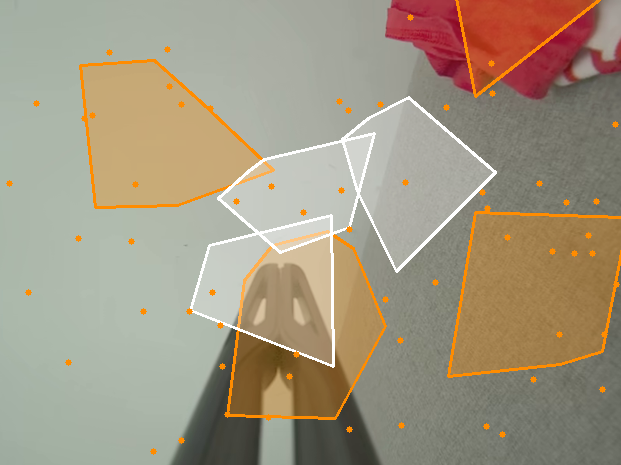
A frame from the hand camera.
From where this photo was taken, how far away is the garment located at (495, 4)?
About 140 millimeters.
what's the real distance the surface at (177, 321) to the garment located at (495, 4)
That's roughly 430 millimeters.
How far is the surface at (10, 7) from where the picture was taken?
Maybe 315 millimeters.
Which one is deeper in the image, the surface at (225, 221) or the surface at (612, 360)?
The farther one is the surface at (225, 221).
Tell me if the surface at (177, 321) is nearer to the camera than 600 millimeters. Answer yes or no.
Yes.
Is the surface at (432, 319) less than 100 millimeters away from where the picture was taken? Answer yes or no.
No.
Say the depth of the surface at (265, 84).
It's roughly 364 millimeters from the lens.
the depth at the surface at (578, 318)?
Roughly 138 millimeters.
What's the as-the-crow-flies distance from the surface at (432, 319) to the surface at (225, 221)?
244 millimeters or so.
